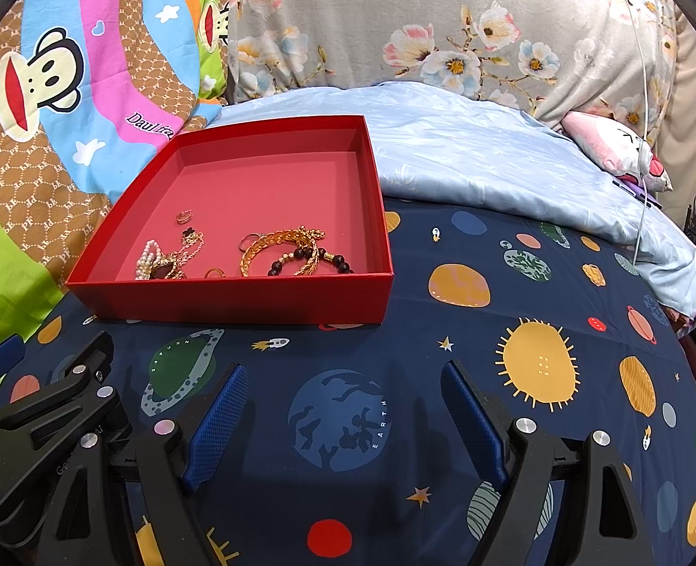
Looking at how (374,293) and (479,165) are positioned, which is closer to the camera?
(374,293)

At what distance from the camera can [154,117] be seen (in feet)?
1.281

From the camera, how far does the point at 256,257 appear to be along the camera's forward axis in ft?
0.720

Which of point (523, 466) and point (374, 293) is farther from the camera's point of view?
point (374, 293)

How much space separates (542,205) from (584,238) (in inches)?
3.35

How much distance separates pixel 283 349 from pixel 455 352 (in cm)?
10.2

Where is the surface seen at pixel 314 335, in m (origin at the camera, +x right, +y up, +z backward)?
(-0.020, -0.031, -0.173)

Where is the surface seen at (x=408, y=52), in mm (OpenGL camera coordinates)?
(210, 792, -762)

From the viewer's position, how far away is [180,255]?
22.3 cm

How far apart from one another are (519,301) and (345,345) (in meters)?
0.139

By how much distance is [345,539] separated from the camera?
90 millimetres

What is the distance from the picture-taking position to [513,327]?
0.179 meters

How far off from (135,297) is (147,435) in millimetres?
131

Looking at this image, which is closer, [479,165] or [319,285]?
[319,285]

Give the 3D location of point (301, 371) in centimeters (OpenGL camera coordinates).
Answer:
(-2.5, -4.8, -15.4)

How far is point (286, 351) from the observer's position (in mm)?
163

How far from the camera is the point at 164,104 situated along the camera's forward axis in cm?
41.6

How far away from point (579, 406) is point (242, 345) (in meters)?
0.216

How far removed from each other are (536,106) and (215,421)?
1.242m

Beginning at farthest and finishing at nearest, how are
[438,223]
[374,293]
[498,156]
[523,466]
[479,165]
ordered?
1. [498,156]
2. [479,165]
3. [438,223]
4. [374,293]
5. [523,466]

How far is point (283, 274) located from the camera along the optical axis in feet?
0.684

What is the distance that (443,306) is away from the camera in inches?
7.69

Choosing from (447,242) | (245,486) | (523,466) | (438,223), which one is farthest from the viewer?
(438,223)
